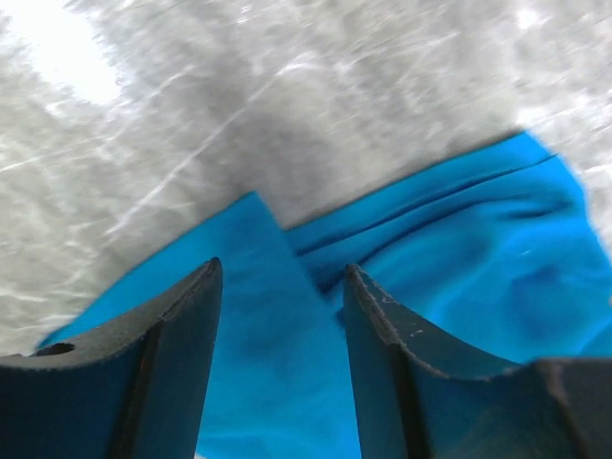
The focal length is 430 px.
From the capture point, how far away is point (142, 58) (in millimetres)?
135

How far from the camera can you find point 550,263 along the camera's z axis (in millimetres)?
202

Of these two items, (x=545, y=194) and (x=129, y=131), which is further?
(x=545, y=194)

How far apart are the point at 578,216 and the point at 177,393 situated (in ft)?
0.588

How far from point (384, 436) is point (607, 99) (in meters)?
0.170

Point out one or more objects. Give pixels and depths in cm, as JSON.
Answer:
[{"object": "teal cloth", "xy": [477, 240], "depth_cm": 18.3}]

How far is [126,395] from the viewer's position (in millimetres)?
69

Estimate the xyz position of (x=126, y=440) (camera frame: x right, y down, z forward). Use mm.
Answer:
(-30, 35, 70)

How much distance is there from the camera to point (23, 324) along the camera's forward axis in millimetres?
171

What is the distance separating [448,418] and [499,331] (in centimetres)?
16.9

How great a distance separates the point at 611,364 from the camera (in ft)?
0.111

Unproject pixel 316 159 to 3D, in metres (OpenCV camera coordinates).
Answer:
(0.004, -0.027, 0.162)

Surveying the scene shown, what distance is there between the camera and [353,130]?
160 millimetres

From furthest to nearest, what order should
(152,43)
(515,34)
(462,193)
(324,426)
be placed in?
1. (324,426)
2. (462,193)
3. (515,34)
4. (152,43)

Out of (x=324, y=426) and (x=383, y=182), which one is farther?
(x=324, y=426)

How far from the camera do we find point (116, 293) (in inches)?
6.73

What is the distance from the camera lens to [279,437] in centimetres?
20.9

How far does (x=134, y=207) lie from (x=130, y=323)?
7.7 cm
